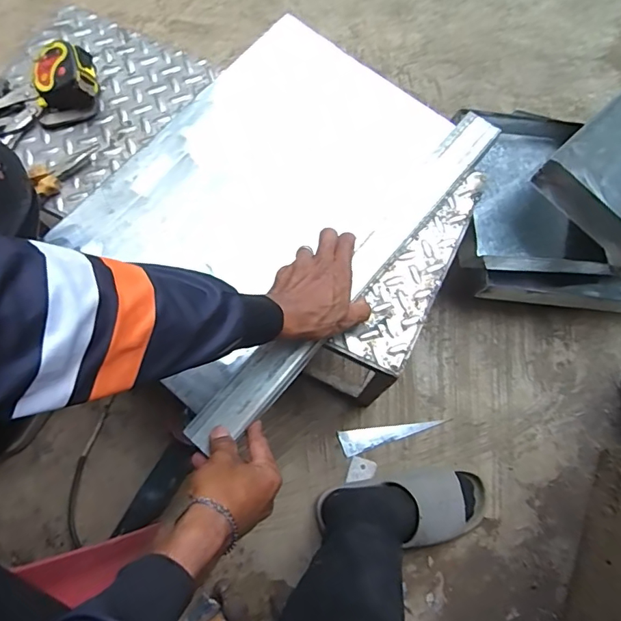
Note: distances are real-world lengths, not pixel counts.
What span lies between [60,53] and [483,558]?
95.4 centimetres

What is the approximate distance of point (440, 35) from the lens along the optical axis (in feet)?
3.578

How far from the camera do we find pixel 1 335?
0.828 ft

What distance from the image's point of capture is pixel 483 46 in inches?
42.67

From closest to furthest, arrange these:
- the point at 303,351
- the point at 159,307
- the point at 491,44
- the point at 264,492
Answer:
the point at 159,307, the point at 264,492, the point at 303,351, the point at 491,44

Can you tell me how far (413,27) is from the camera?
109.7 centimetres

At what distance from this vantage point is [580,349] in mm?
861

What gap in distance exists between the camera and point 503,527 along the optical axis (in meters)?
0.770

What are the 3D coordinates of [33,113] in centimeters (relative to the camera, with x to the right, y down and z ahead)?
(-37.1, -26.5, 63.5)

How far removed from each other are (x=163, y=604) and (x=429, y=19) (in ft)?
4.054

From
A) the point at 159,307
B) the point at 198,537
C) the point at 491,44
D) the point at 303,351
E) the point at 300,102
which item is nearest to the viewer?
the point at 159,307

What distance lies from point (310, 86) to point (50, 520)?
786mm

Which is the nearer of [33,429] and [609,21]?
[33,429]

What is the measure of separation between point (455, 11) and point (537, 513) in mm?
1083

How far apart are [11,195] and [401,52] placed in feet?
3.011

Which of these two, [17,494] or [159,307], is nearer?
[159,307]

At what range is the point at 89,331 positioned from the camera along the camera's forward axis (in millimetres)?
290

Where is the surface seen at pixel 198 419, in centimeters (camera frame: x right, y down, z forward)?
(-11.9, 11.6, 50.5)

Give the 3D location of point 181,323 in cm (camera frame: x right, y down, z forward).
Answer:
(-9.4, 0.9, 34.4)

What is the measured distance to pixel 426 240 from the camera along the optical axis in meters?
0.592

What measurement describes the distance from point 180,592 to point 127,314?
0.679 feet

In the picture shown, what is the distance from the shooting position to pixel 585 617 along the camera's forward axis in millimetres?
681

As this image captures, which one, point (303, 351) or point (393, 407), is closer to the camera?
point (303, 351)
